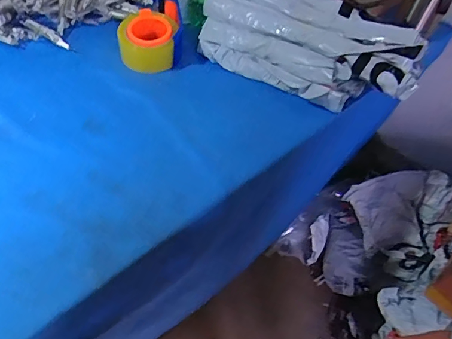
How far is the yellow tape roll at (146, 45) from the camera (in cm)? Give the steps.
Edges: (146, 8), (146, 73)
Actual span ≈ 11.2 cm
Span in pixels = 73 - 8 = 65 px
Focal length ≈ 400 px
Distance = focal length * actual span / span in pixels = 400 * 11.2 / 65 = 68.9 cm
